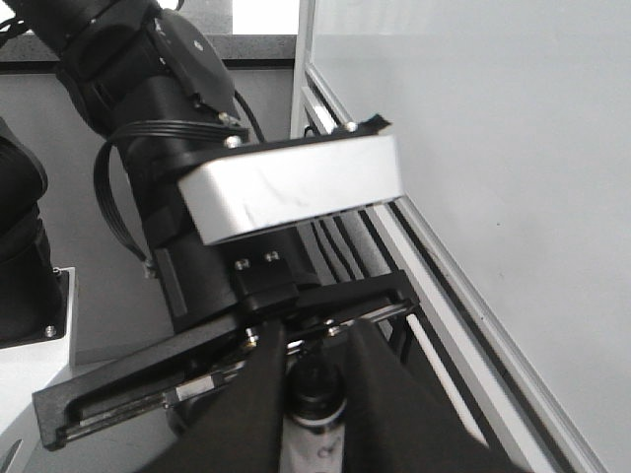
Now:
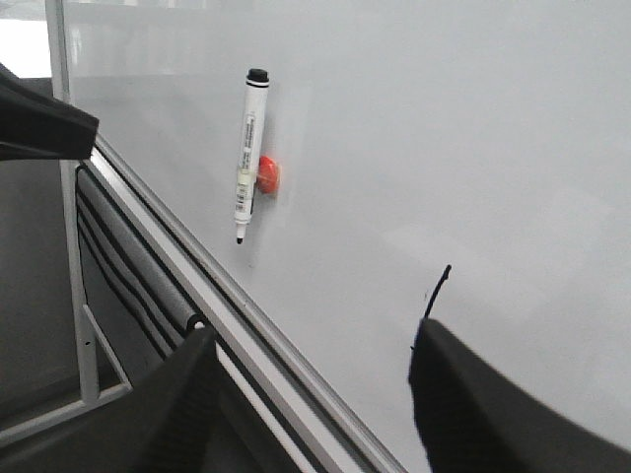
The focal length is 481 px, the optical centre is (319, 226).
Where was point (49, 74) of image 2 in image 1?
[296, 31]
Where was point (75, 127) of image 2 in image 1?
moved
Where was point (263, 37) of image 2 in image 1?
out of view
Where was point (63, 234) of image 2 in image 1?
hidden
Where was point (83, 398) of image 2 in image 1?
hidden
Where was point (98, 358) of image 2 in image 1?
hidden
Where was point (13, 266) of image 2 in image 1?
hidden
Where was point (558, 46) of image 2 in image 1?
out of view
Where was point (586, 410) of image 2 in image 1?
out of view
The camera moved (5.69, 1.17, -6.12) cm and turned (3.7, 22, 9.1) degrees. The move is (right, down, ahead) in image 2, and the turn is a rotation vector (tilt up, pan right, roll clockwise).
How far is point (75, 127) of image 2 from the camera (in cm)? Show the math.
In image 1: it moved, so can't triangulate
Depth by eye ≈ 28.2 cm
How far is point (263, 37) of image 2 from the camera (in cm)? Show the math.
In image 1: out of view, so can't triangulate
Depth by eye ≈ 33.8 cm
